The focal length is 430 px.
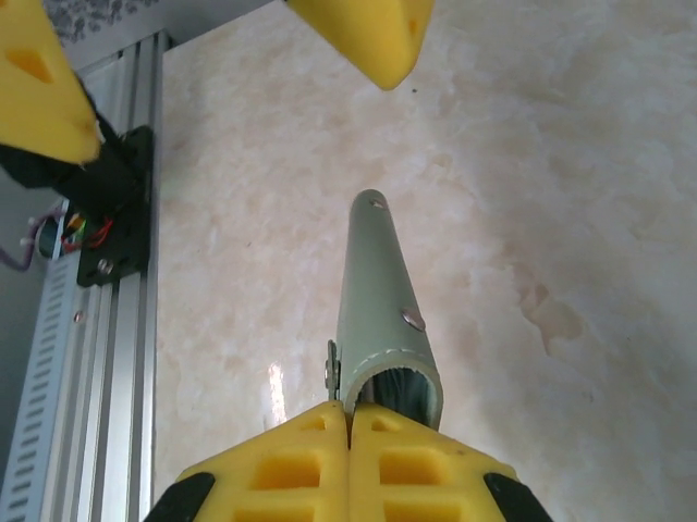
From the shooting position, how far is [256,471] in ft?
0.221

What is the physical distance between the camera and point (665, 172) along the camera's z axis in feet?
0.917

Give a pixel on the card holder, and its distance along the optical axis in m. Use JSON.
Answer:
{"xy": [376, 293], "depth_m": 0.104}

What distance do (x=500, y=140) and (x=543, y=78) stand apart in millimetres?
73

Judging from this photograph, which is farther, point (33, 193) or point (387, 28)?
point (33, 193)

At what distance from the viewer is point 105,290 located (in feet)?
1.265

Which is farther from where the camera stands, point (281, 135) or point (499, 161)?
point (281, 135)

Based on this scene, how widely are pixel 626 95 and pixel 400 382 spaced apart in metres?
0.329

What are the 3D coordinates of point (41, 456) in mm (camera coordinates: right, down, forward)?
(-230, 143, 318)

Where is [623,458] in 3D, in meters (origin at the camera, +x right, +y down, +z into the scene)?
(0.139, 0.097, 0.214)

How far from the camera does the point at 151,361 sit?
33.1cm

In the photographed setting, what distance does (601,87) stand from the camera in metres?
0.328

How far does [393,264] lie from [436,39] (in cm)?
37.8

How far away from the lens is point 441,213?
12.50 inches

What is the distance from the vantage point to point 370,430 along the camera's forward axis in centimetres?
7.8

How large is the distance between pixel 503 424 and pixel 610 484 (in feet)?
0.181

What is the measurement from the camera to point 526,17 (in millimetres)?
392

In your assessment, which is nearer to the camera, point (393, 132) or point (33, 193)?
point (393, 132)
